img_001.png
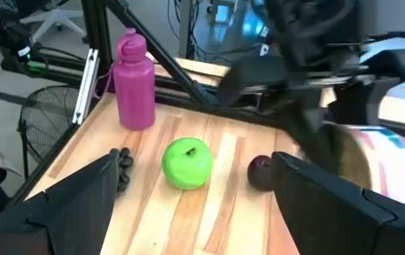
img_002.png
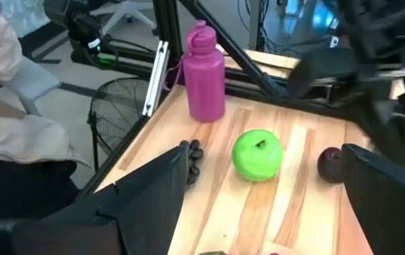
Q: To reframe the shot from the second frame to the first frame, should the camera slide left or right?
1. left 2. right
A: 2
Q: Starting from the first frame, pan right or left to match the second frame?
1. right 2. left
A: 2
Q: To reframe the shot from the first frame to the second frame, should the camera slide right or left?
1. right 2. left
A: 2
